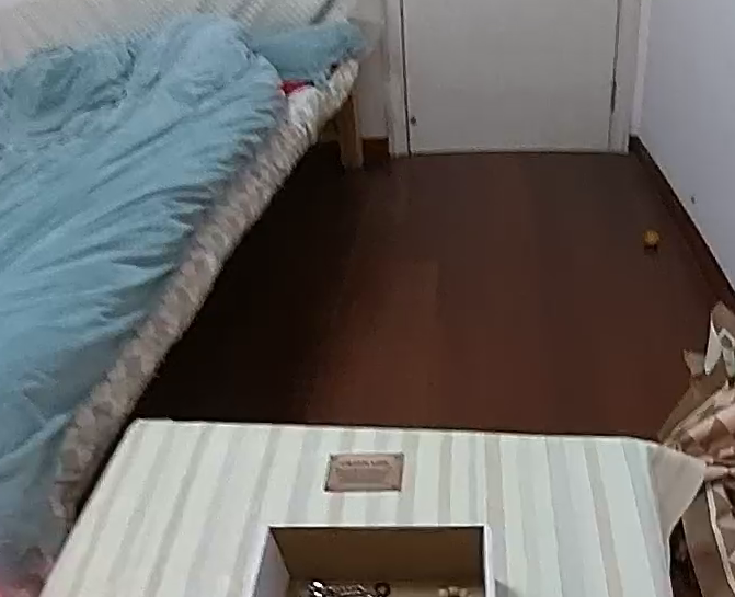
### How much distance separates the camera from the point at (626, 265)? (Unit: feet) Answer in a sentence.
The distance from the camera to the point at (626, 265) is 5.9ft.

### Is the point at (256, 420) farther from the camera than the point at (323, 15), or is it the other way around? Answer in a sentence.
Of the point at (256, 420) and the point at (323, 15), the camera is farther from the point at (323, 15).

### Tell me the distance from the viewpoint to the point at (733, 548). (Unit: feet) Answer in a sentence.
Seen from the camera, the point at (733, 548) lies at a depth of 2.5ft.

